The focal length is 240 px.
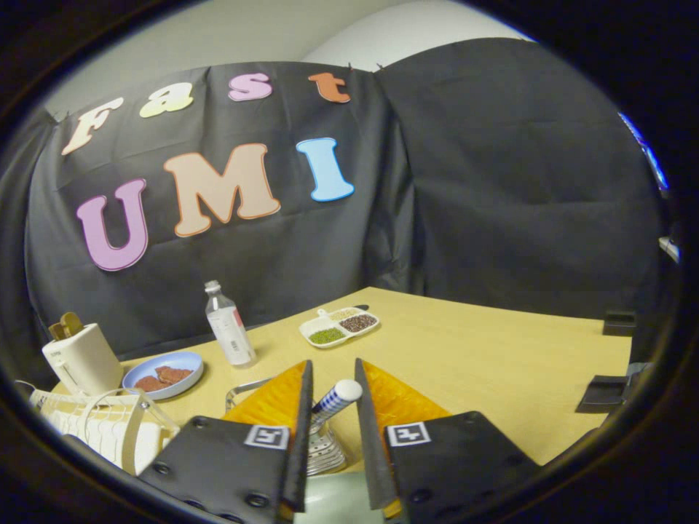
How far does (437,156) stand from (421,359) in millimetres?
957

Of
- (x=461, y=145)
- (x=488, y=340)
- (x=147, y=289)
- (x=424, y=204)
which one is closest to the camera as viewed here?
(x=488, y=340)

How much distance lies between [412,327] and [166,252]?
0.756 m

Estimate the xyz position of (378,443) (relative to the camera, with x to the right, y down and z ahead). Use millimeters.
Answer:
(12, 74, 60)

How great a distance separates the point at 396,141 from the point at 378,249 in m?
0.639

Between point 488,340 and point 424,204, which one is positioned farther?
point 424,204

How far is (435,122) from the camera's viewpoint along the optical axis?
860 millimetres

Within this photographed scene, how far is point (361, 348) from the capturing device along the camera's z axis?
1.355 feet

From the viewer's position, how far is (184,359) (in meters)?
0.402

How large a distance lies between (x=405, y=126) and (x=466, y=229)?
0.664 meters

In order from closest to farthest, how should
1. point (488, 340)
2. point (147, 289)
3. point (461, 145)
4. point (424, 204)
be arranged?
point (488, 340) < point (147, 289) < point (461, 145) < point (424, 204)

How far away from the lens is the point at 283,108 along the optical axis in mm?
763

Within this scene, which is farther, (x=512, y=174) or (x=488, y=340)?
(x=512, y=174)

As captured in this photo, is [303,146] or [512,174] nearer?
[512,174]

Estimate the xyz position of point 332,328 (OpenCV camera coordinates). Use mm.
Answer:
(-37, 168, 507)

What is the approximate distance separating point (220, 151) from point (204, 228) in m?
0.325

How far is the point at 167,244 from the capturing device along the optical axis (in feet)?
1.982

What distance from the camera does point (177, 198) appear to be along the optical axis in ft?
1.982

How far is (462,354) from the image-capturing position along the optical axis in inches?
12.31

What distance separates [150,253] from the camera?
1.877ft

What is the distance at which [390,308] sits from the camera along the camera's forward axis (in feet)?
1.997

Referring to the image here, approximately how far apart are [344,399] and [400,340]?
1.149ft

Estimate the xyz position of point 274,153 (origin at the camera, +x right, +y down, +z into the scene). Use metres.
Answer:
(-0.266, -0.461, 0.765)
